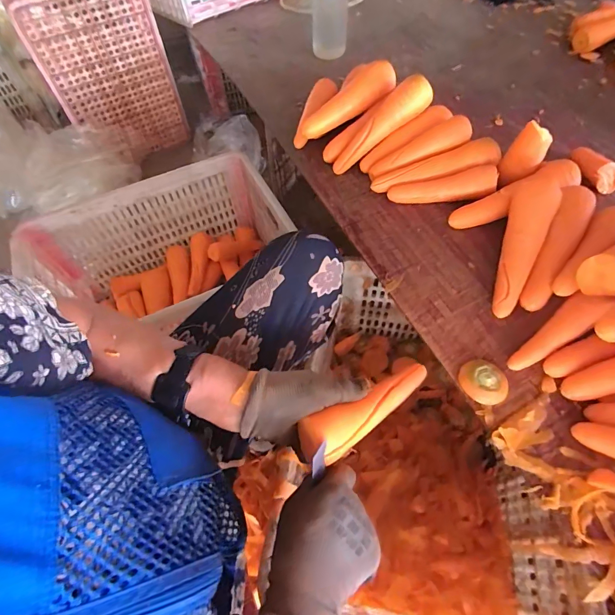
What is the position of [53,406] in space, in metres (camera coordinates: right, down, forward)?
(-0.178, 0.068, 0.248)

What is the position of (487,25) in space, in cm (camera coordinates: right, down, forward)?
(46.5, -73.4, 91.1)

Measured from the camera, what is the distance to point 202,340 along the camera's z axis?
1.406 ft

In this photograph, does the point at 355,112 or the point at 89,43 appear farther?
the point at 89,43

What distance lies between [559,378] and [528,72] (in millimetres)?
772

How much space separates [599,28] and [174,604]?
1.255 metres

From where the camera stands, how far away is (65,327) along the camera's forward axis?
0.306 m

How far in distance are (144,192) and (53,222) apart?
0.192 metres

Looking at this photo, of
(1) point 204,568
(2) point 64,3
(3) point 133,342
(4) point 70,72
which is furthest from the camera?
(4) point 70,72

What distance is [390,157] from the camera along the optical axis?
61.8 cm

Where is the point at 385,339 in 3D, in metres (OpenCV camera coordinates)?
(0.180, 0.071, 0.838)

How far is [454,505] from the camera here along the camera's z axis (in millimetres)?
610

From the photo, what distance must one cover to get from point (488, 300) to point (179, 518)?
0.456m

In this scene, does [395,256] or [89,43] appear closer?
[395,256]

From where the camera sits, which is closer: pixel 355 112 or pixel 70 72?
pixel 355 112

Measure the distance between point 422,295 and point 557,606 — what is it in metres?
0.402

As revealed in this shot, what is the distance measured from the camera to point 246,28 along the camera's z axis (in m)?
1.016

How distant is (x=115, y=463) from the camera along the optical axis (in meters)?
0.265

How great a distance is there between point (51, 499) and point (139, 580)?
0.080 m

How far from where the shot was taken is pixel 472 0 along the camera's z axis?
100.8 cm

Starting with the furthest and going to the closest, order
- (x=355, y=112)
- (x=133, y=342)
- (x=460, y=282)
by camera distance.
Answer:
(x=355, y=112) → (x=460, y=282) → (x=133, y=342)

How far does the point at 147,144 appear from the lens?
1.153 m

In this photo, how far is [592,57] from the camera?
0.812m
